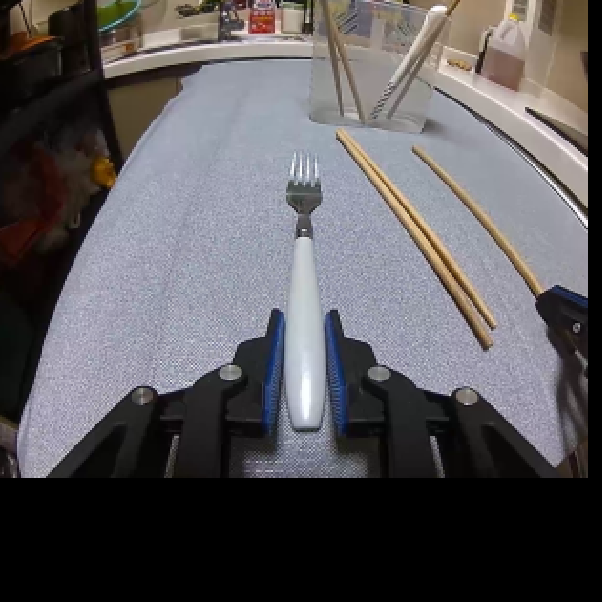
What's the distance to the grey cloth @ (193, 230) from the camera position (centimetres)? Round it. Somewhere near 18 cm.
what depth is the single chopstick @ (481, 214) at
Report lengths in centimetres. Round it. It's 20 cm away.
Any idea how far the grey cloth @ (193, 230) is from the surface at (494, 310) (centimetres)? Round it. Looks like 19 cm.
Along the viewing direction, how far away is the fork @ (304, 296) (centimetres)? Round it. That's 13 cm.
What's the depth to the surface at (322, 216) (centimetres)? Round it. 19 cm, roughly.
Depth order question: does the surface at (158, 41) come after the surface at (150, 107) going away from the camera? Yes.
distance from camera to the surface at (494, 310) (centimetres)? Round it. 14 cm from the camera.
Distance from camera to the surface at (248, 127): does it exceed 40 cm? No.
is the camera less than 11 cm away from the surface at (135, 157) No.
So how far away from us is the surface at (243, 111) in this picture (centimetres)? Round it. Roughly 34 cm from the viewpoint.
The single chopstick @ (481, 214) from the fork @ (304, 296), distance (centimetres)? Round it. Close to 17 cm.
